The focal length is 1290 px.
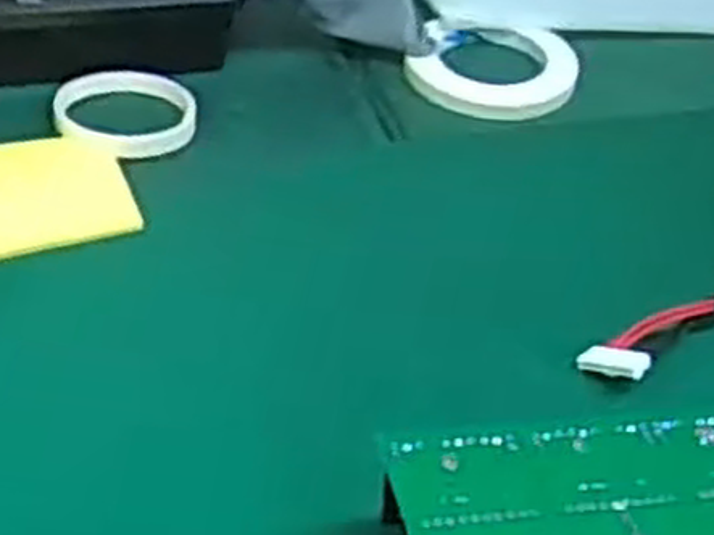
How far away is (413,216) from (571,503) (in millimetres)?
280

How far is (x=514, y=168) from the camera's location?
81.1 cm

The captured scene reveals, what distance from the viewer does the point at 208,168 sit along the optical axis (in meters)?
0.787

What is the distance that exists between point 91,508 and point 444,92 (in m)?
0.398

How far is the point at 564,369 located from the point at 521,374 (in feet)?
0.078

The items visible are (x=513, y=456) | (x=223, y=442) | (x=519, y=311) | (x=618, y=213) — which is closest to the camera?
(x=513, y=456)

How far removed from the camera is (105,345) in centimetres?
68.3

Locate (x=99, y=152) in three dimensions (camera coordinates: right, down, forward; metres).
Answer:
(-0.157, -0.070, 0.786)

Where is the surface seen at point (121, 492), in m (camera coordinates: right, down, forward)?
(-0.110, 0.105, 0.605)

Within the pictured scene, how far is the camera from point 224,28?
87.7 centimetres

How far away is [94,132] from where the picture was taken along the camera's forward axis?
2.633 ft

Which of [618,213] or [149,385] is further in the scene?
[618,213]

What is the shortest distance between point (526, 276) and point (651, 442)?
0.630 ft

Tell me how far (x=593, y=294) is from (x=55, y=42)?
0.394m

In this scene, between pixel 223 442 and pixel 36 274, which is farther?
pixel 36 274

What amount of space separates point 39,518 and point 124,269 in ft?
0.574

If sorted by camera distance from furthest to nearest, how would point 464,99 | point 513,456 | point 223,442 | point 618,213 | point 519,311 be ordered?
point 464,99 > point 618,213 > point 519,311 > point 223,442 > point 513,456

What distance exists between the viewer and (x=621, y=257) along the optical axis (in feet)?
2.404

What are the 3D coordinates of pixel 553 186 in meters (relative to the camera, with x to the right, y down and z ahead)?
(0.122, -0.050, 0.796)

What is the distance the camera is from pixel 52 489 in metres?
0.608

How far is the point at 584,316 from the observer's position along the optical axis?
2.287ft

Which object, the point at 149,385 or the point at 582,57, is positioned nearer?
the point at 149,385

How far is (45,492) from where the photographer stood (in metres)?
0.605
